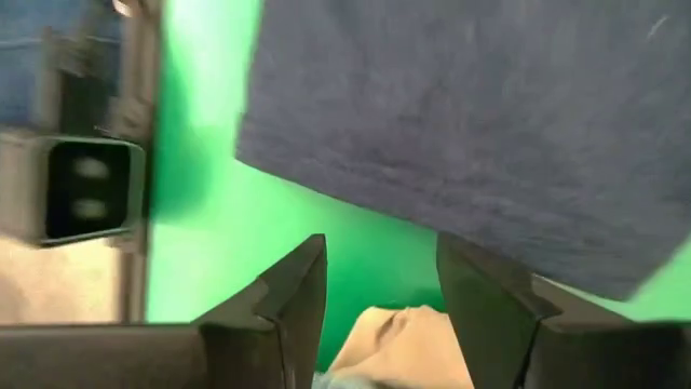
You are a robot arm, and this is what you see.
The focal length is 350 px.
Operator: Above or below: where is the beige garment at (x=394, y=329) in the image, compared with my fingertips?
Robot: below
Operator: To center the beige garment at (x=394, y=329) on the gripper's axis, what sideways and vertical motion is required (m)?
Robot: right by 0.009 and down by 0.043
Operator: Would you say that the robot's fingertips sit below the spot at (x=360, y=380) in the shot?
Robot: no
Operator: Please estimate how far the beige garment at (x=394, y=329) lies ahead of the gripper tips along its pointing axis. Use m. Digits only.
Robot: 0.016
